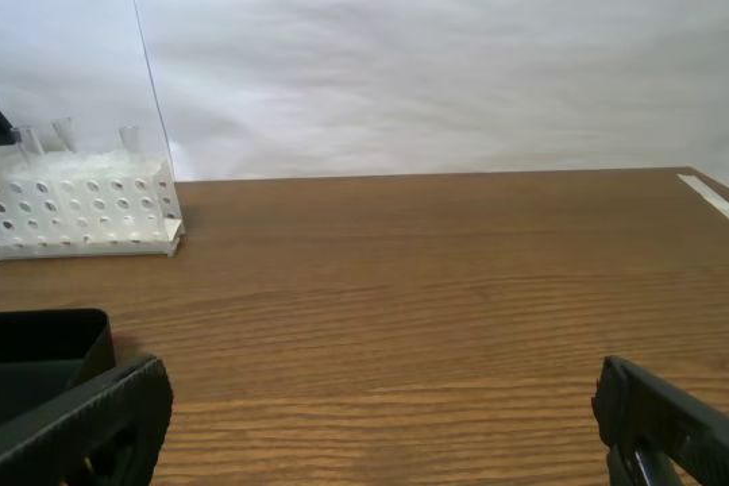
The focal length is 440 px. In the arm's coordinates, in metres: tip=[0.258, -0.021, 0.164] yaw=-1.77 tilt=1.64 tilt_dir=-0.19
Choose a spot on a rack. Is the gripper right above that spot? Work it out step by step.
Rack: pixel (73, 209)
Spot straight below the gripper: below the image
Gap right in the image ≈ -0.321 m
Gap up in the image ≈ 0.292 m
Image right, in the arm's axes = (cos(yaw), sin(yaw)) = (cos(-1.77), sin(-1.77)) = (-0.198, -0.980)
Image up, in the arm's axes = (-sin(yaw), cos(yaw)) = (0.980, -0.198)
Move = gap right * image right + gap up * image up = -0.321 * (-0.198, -0.980) + 0.292 * (0.980, -0.198) = (0.350, 0.257) m
Goal = tip + move = (0.258, -0.021) + (0.350, 0.257) = (0.608, 0.236) m
Distance to move = sqrt(0.350^2 + 0.257^2) = 0.434 m
Lined up (within 0.02 m)? 0.434 >= 0.02, so no
